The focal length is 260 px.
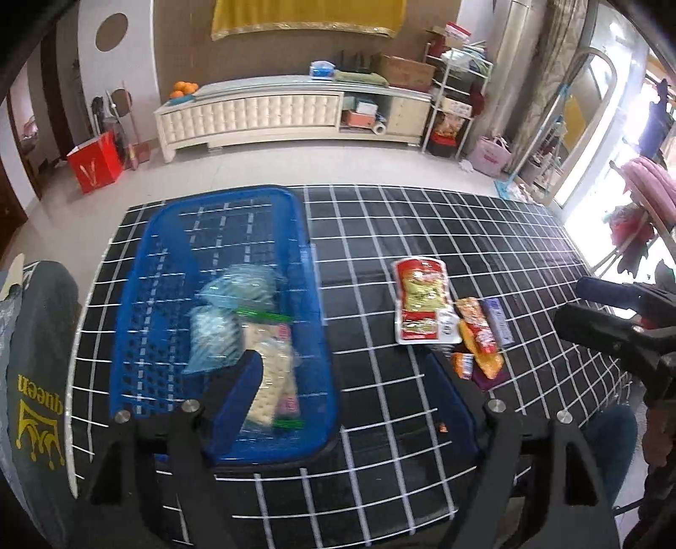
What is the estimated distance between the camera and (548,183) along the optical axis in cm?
174.3

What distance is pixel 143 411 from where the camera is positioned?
0.499ft

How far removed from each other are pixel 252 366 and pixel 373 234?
0.356 m

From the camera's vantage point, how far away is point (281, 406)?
23.8cm

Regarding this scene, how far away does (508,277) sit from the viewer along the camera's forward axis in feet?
1.352

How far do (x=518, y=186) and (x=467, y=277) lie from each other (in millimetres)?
1761

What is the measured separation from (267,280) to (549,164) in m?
2.899

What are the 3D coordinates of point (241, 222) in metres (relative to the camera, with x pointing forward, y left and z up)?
(0.372, 0.156, 0.094)

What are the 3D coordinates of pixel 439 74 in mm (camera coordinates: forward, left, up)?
(1158, -617, 1323)

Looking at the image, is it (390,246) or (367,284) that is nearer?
(367,284)

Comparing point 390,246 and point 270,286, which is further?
point 390,246

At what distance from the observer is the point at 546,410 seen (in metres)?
0.269

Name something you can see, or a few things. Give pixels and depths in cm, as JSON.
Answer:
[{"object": "checked table", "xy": [485, 236], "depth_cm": 46.8}, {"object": "blue basket", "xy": [166, 295], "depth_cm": 24.3}]

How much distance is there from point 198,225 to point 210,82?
1.658 metres

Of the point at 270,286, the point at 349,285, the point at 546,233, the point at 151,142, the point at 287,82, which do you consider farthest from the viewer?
the point at 151,142

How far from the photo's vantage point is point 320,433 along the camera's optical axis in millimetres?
142

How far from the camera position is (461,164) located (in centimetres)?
155.0

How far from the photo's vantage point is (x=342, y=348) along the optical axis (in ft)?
1.007
